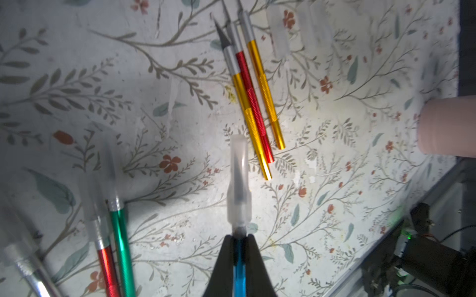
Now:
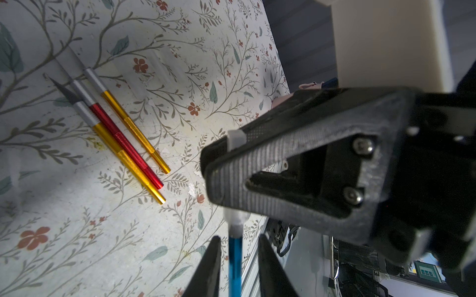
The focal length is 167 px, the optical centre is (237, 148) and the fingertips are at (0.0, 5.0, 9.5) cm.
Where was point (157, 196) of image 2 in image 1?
[265, 169]
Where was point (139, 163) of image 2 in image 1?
[259, 127]
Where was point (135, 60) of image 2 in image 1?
[285, 12]
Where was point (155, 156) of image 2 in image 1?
[275, 126]
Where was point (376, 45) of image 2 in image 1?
out of view
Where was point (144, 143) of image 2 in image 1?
[269, 108]
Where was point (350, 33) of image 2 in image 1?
out of view
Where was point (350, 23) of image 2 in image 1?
out of view
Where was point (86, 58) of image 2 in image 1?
[245, 1]
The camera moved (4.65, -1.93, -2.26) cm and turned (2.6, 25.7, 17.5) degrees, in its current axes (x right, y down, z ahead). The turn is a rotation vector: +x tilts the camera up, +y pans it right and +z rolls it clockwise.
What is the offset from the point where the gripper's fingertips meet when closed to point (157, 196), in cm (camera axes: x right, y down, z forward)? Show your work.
In image 1: (265, 169)
Lens distortion: small
With the camera's turn undone = (265, 169) rotated by (-2.6, -25.7, -17.5) degrees = (196, 179)
Disparity in x = 196 - 157 = 39 px
Pixels from centre = 196 - 237 = -41 px
Depth = (focal length * move right - pixels from centre * move ahead) / disparity = (167 * 4.65 - (-41) * (-2.26)) / 39 = (776.55 - 92.66) / 39 = 683.89 / 39 = 17.5 cm
Right of the camera ≈ -8.4 cm
Down from the camera ≈ 4.7 cm
Offset = (right, down, depth) - fingertips = (-8.4, 4.7, 17.5) - (0.0, 5.0, 9.5) = (-8.4, -0.3, 8.0) cm
Between the fingers? no
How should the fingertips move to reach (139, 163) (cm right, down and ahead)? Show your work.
In image 1: (259, 127)
Lens distortion: small
With the camera's turn undone = (259, 127) rotated by (-2.6, -25.7, -17.5) degrees = (177, 140)
Disparity in x = 177 - 139 = 38 px
Pixels from centre = 177 - 237 = -60 px
Depth = (focal length * move right - pixels from centre * move ahead) / disparity = (167 * 4.65 - (-60) * (-2.26)) / 38 = (776.55 - 135.6) / 38 = 640.95 / 38 = 16.9 cm
Right of the camera = (x - centre x) * depth / focal length = (139 - 237) * 16.9 / 167 = -9.9 cm
Down from the camera = (y - centre y) * depth / focal length = (163 - 148) * 16.9 / 167 = 1.5 cm
Offset = (right, down, depth) - fingertips = (-9.9, 1.5, 16.9) - (0.0, 5.0, 9.5) = (-9.9, -3.5, 7.4) cm
Between the fingers? no
